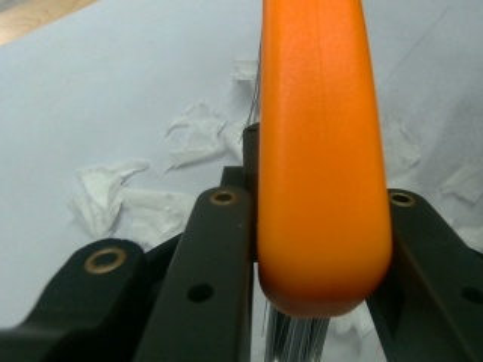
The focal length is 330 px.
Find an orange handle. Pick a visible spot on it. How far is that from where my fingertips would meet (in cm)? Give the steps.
Where the fingertips would meet: at (286, 166), depth ≈ 10.8 cm
Orange handle: at (323, 208), depth ≈ 7.0 cm
Forward = object depth - fingertip depth = 7.0 - 10.8 = -3.8 cm
Right of the fingertips ≈ 0.6 cm
Down from the fingertips ≈ 1.1 cm
Total distance = √(forward² + right² + down²) = √((-3.8)² + 0.6² + 1.1²) = 4.0 cm
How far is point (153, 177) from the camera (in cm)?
21.8
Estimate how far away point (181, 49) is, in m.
0.298
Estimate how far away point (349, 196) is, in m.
0.071
